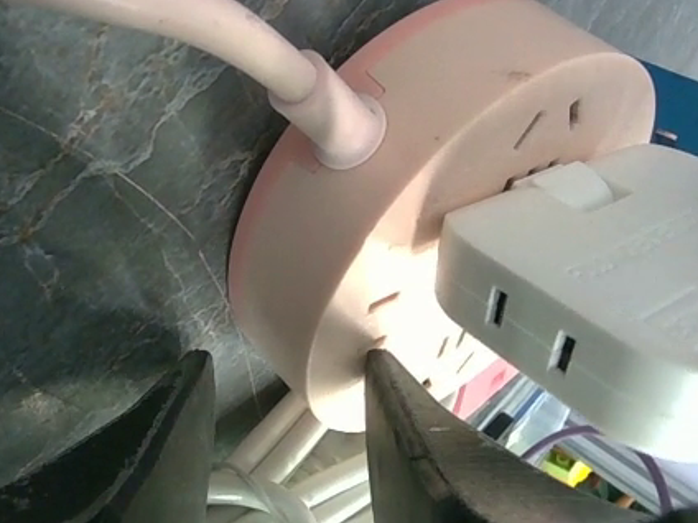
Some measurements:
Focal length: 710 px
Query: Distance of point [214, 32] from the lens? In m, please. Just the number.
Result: 0.09
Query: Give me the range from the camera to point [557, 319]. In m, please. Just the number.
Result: 0.11
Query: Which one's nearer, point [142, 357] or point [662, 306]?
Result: point [662, 306]
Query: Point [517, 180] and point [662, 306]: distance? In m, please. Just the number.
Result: 0.04
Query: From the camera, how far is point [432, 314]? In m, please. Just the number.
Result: 0.15
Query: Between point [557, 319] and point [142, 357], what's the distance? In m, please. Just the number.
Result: 0.08
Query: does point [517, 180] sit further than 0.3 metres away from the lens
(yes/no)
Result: no
